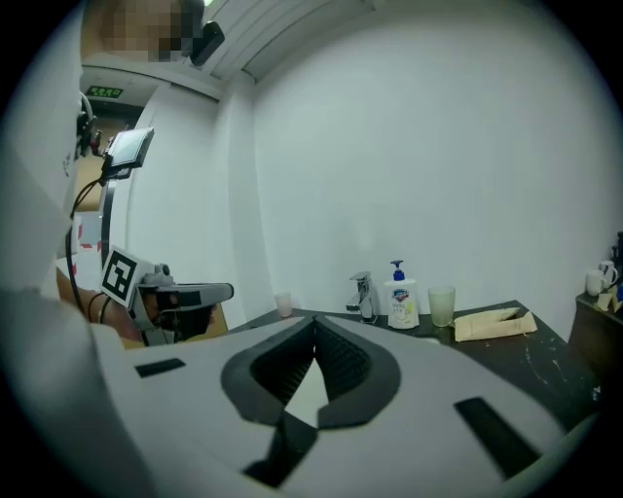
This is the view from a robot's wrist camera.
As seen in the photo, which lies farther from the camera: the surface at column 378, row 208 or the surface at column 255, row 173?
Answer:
The surface at column 255, row 173, it's more distant.
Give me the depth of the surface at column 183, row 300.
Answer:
Roughly 151 mm.
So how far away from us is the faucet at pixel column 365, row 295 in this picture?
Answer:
I'd estimate 437 mm.
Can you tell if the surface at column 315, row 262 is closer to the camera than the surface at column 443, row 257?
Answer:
no
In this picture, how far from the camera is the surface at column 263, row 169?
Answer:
837 mm or so.
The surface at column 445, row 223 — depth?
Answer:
I'd say 375 mm.
